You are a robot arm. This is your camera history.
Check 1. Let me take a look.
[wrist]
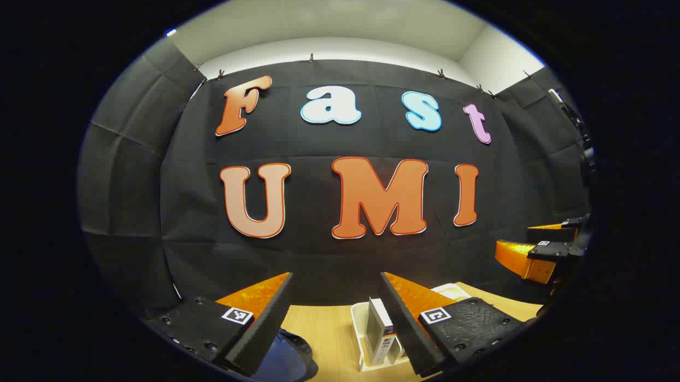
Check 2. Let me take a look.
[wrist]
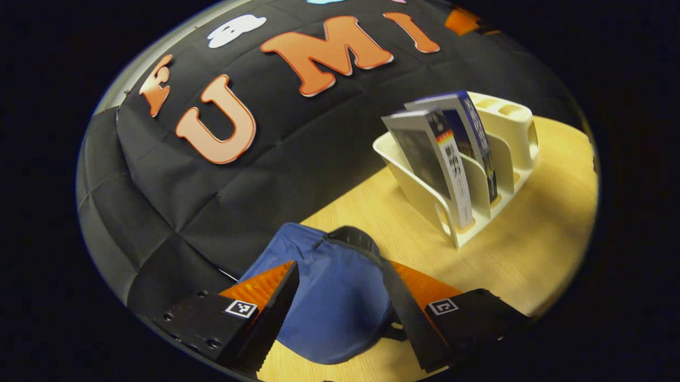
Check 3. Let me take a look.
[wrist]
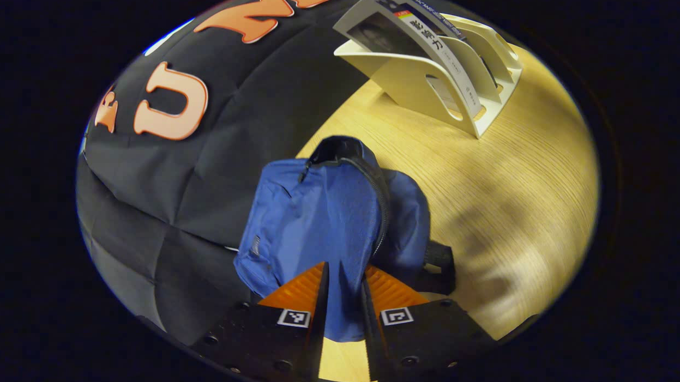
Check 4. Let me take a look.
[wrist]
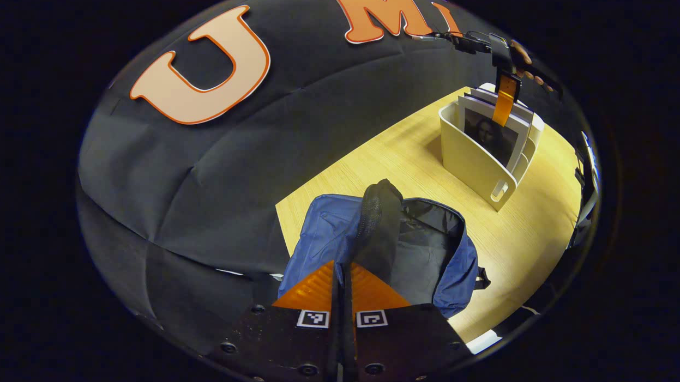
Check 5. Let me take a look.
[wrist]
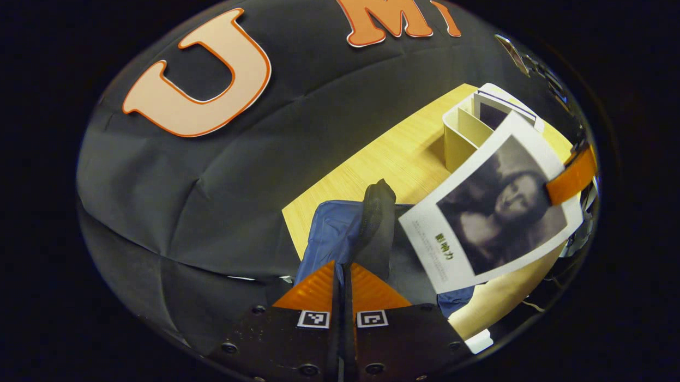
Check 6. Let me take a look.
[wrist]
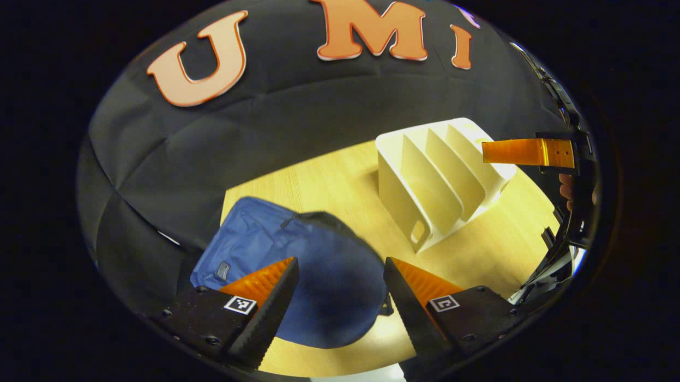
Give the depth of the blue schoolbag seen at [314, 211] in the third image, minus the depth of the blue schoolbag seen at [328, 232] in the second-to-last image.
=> -13.4 centimeters
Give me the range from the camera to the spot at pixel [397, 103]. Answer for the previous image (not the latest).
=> 50.2 centimeters
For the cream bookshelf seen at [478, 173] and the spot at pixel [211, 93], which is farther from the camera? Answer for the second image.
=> the spot at pixel [211, 93]
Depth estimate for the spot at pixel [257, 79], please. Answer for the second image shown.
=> 40.6 centimeters
